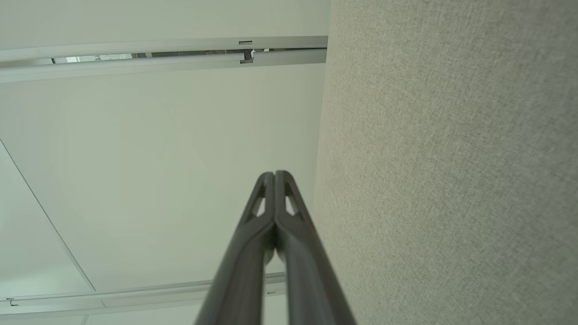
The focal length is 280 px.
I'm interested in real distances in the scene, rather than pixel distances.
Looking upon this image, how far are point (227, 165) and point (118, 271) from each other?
748mm

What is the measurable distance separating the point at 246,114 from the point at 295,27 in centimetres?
28.7

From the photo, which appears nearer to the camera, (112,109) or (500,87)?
(500,87)

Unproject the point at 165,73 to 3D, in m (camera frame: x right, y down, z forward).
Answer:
(-0.348, -0.251, 0.756)

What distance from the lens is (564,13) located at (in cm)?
11.8

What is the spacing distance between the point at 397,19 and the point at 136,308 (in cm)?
159.7

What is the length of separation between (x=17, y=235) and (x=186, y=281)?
27.65 inches

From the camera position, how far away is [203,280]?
1287 millimetres

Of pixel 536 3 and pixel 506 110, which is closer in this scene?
pixel 536 3

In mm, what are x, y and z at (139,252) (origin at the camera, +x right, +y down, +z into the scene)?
(-627, 379, 1133)

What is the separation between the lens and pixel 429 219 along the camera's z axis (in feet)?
0.700

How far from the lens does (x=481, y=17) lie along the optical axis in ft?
0.510

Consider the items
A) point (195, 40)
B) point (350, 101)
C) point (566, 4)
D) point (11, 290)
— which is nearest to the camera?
point (566, 4)

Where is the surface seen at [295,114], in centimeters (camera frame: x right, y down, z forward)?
(1.8, -15.1, 88.6)

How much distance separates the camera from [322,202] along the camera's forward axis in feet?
1.653

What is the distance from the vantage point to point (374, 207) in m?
0.295

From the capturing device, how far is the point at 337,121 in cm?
38.5

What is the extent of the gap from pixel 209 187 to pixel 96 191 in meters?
0.396

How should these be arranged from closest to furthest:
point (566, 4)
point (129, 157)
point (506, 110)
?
point (566, 4), point (506, 110), point (129, 157)

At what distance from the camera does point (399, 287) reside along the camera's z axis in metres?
0.261

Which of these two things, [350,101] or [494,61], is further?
[350,101]

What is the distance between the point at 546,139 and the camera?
0.133 meters

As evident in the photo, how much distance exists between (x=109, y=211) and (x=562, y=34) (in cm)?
119.5
